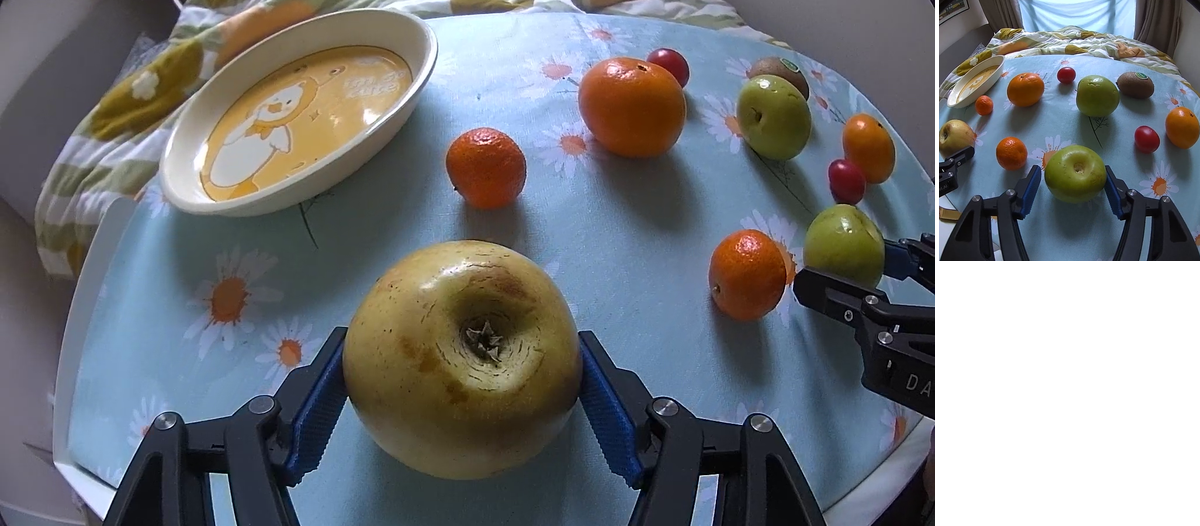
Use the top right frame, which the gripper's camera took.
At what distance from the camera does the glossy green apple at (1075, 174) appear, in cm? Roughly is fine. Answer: 9 cm, roughly.
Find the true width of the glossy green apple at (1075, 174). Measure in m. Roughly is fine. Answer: Approximately 0.05 m.
